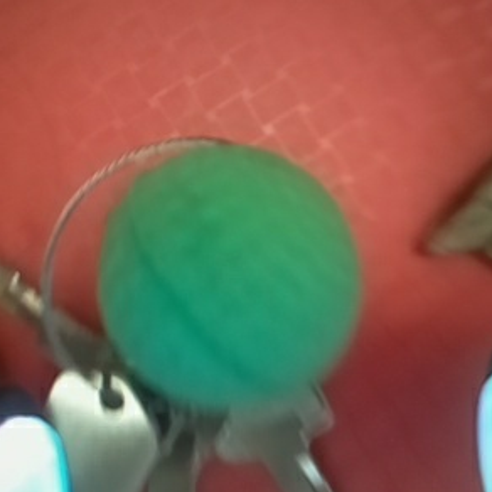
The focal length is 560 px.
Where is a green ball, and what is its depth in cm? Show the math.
Pixel: (231, 272)
Opposite edges: (229, 145), (229, 406)
Size in the image = 406 - 145 = 261 px
Physical size: about 3.8 cm
Distance = focal length * physical size / size in the image = 560 * 3.8 / 261 = 8.2 cm
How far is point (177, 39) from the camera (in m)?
0.11
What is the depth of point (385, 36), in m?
0.11
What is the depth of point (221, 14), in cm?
10.8
